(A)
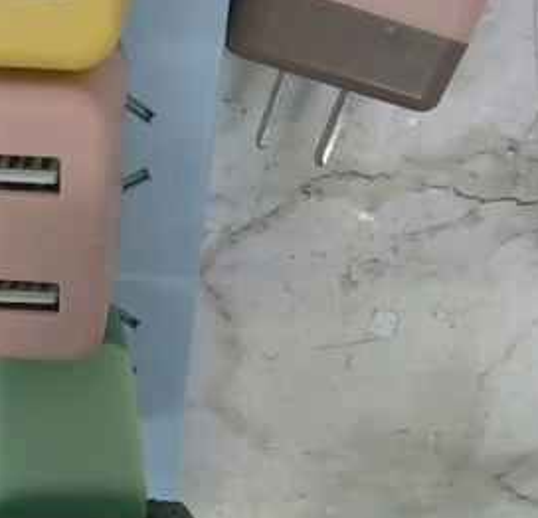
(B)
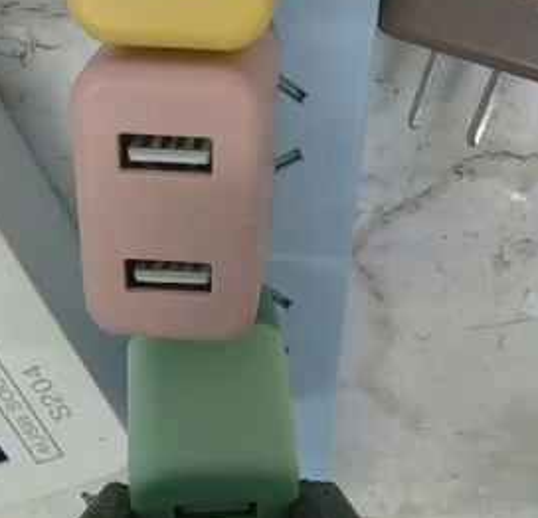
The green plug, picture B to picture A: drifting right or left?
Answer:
Left
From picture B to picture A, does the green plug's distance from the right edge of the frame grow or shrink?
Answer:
Grow
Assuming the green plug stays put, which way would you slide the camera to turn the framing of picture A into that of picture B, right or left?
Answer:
Left
